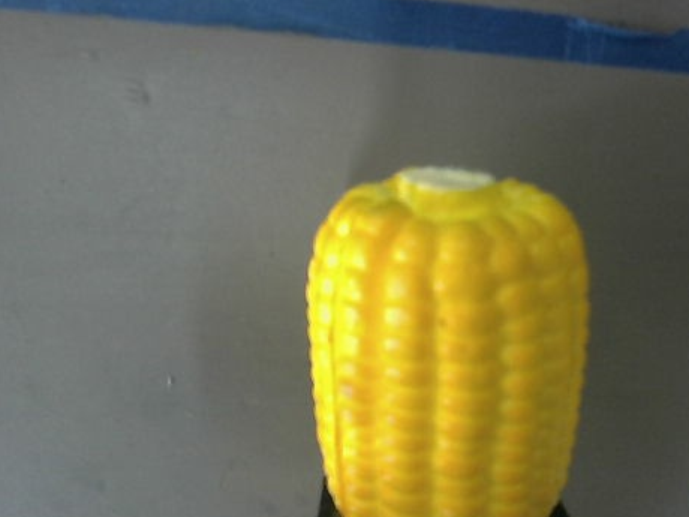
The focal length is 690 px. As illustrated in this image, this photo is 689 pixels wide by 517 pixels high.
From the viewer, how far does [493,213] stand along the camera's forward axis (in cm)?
11.2

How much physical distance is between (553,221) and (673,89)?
67 millimetres

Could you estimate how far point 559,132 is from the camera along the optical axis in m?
0.157

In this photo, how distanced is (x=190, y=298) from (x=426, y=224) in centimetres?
7.3

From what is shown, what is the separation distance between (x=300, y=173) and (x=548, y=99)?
0.058 metres

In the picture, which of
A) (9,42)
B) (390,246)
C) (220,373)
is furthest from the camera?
(220,373)

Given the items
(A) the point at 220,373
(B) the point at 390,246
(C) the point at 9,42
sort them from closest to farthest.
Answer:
(B) the point at 390,246
(C) the point at 9,42
(A) the point at 220,373

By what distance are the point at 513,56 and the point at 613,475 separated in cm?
11.5

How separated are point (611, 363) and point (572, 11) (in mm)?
87

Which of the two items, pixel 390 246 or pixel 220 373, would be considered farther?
pixel 220 373

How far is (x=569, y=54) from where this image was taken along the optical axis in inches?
5.97

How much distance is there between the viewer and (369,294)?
109 millimetres

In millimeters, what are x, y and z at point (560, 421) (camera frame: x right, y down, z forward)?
(38, 29, 119)

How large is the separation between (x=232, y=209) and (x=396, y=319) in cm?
6.3

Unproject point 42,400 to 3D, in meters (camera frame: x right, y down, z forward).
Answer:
(-0.071, 0.034, 0.168)

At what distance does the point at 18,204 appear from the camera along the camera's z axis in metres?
0.155

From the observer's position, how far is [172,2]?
0.474 ft

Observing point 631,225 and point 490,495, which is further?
point 631,225

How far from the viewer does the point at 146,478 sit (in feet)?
0.578

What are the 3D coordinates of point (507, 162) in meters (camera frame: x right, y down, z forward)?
(0.037, -0.022, 0.158)

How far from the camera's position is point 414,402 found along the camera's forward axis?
112 mm

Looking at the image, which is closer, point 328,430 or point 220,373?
point 328,430

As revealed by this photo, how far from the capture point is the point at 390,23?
0.485 feet
